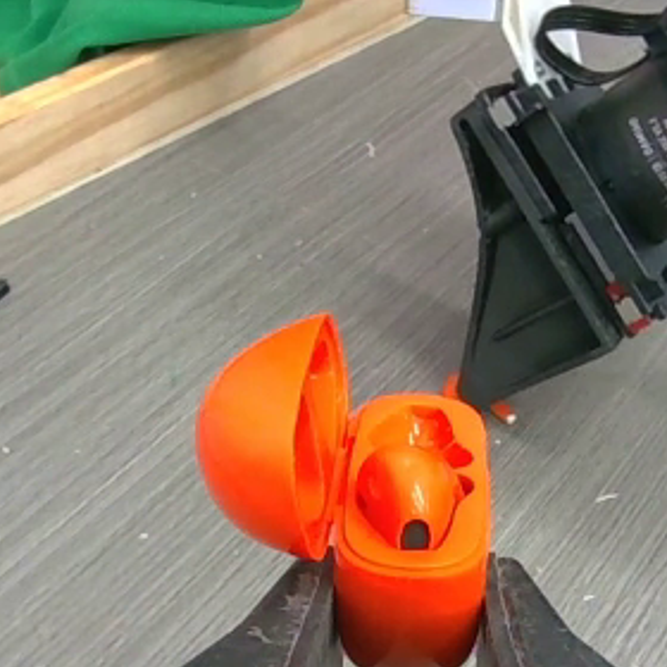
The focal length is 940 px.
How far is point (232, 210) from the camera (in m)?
0.467
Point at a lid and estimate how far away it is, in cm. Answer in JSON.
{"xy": [275, 415], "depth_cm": 11.4}
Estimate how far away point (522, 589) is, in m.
0.125
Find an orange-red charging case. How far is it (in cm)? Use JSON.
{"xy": [384, 484], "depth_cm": 12.0}
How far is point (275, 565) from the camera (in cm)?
34.7
